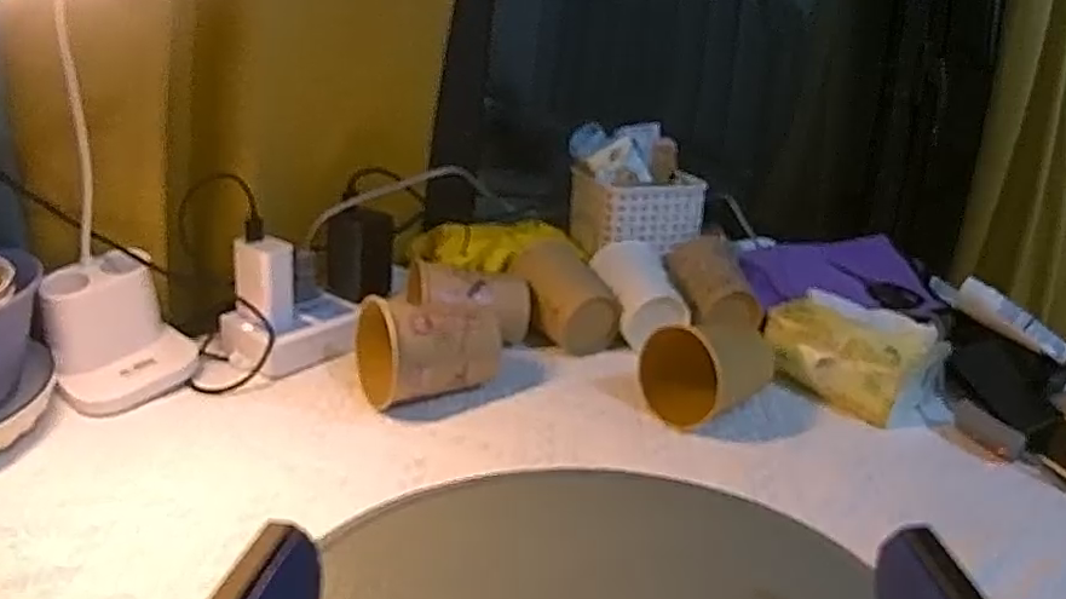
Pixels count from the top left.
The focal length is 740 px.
**Question:** If the plain brown paper cup @ (x=580, y=314) were moved to the other side of the desk lamp, which way would it travel in the picture, right or left?
**Answer:** left

**Question:** If the white cup @ (x=627, y=265) and the desk lamp traded places, would the desk lamp end up to the left or right of the white cup @ (x=627, y=265)?
**Answer:** right

**Question:** If pixel rows were numbered from the bottom of the photo upward, which of the white cup @ (x=627, y=265) or the desk lamp would sit on a higher-numbered row?
**Answer:** the white cup

